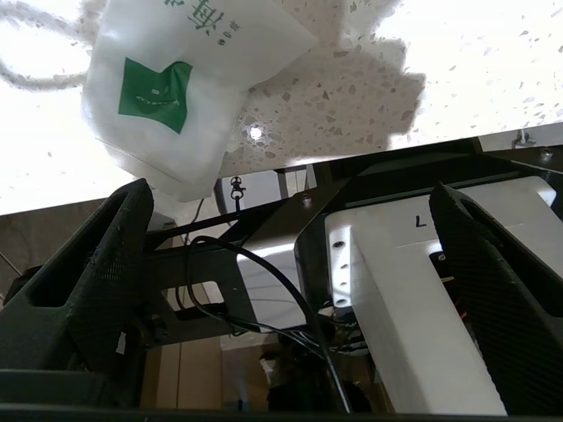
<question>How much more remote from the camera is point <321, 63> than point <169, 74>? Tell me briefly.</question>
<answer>That's about 2.3cm.</answer>
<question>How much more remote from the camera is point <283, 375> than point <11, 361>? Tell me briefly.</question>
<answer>That's about 236.9cm.</answer>
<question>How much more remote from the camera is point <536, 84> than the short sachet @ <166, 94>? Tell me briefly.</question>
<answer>That's about 3.7cm.</answer>
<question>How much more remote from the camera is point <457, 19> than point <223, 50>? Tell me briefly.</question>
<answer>That's about 2.7cm.</answer>
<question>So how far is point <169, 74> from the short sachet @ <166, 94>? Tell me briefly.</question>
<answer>The distance is about 0.9cm.</answer>
